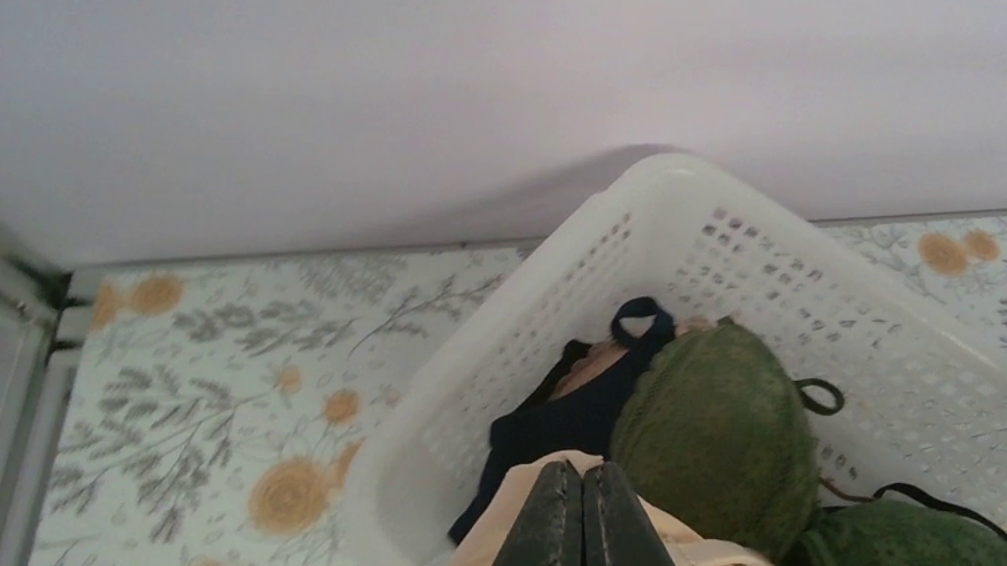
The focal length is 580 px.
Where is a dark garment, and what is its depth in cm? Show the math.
Pixel: (566, 424)
Endpoints: (453, 540), (670, 315)
Span in pixels = √((670 − 453)² + (540 − 315)²) = 313 px
Physical span ≈ 15.8 cm
Depth = focal length × physical span ÷ span in pixels = 580 × 15.8 ÷ 313 = 29.3 cm
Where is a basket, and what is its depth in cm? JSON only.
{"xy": [958, 424], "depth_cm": 32.2}
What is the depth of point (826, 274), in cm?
31.7
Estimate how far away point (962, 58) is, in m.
0.317
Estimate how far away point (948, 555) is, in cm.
26.0
